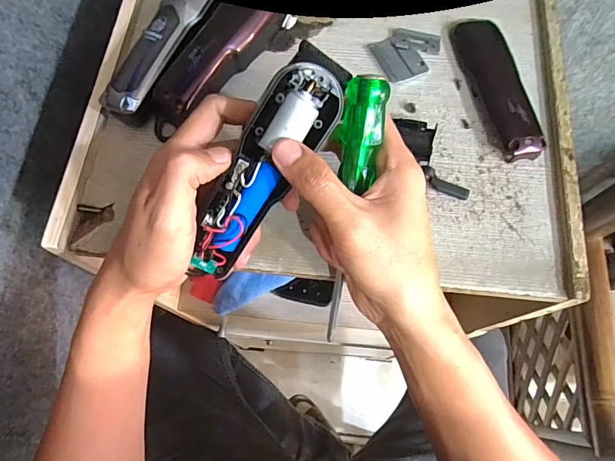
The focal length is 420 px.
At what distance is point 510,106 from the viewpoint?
0.337 meters

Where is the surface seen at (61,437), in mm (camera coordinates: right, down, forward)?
(-167, 140, 285)

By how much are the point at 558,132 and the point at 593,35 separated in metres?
0.247

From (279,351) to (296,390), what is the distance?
0.373 ft

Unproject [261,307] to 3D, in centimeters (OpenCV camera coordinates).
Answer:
(-6.4, 10.7, 58.1)

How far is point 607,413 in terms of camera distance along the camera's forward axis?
709mm

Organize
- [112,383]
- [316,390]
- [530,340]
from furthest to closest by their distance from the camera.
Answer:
[316,390] > [530,340] > [112,383]

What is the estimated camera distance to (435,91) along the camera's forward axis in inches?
14.41

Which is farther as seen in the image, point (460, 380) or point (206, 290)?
point (206, 290)

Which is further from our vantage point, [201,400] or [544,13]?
[201,400]

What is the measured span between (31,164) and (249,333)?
1.753 feet

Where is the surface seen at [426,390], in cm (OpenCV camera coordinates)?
(8.1, 10.8, 28.5)

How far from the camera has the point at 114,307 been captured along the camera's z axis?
0.271m

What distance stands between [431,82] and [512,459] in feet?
0.979

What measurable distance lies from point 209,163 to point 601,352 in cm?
79.3

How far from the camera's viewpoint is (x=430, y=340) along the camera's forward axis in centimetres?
25.8

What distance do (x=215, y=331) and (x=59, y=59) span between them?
459 millimetres

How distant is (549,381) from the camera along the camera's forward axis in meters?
0.887

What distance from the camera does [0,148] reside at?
0.389 metres

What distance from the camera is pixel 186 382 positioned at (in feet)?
2.018

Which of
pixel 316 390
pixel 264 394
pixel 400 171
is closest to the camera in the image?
pixel 400 171

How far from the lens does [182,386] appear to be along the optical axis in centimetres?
61.1
